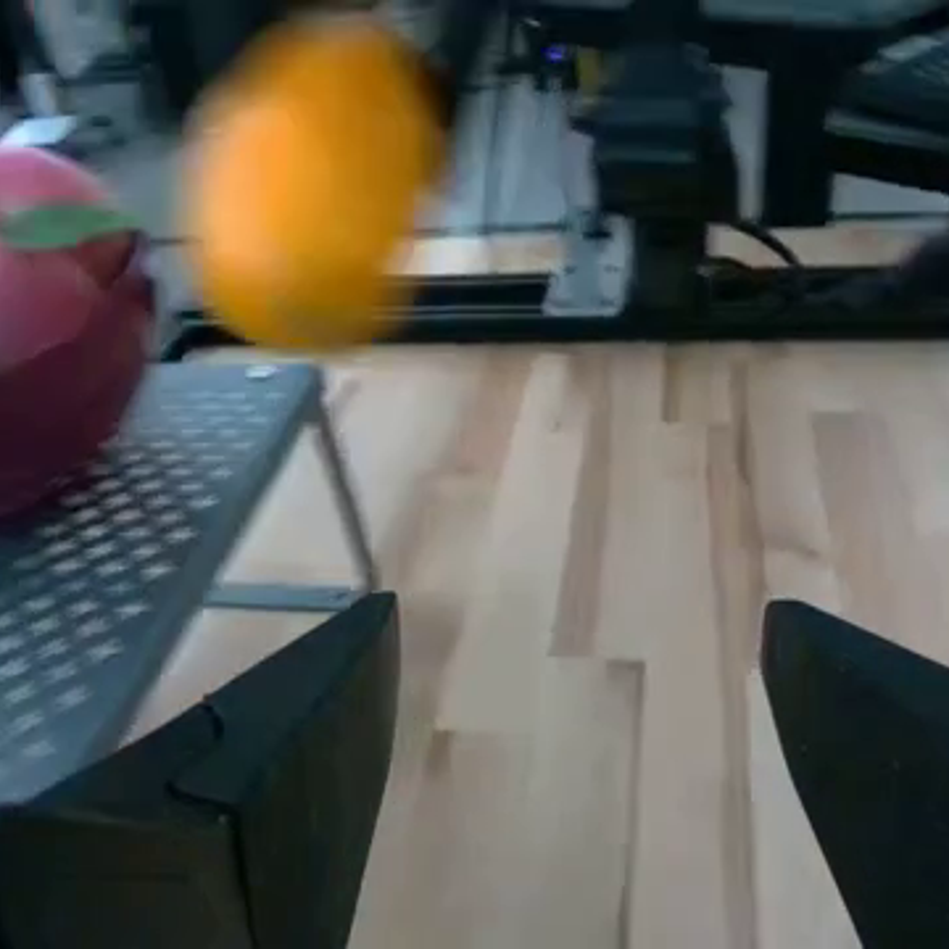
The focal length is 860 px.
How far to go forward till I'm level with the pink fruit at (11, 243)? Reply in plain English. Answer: The pink fruit at (11, 243) lies ahead of the gripper tips, along the gripper axis, by 6.4 inches.
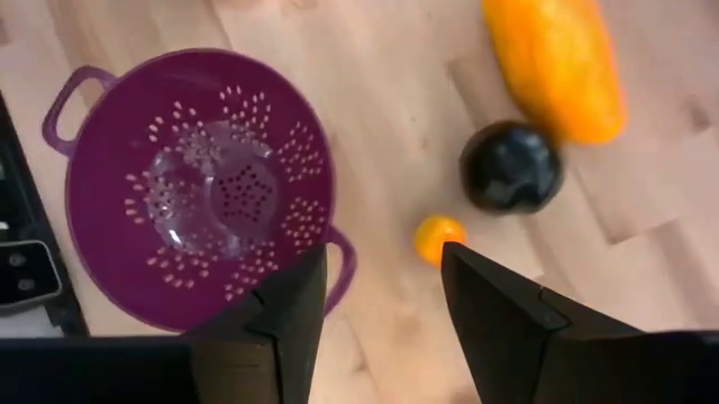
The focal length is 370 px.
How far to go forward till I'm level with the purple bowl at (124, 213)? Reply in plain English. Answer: The purple bowl at (124, 213) lies ahead of the gripper tips, along the gripper axis, by 4.2 inches.
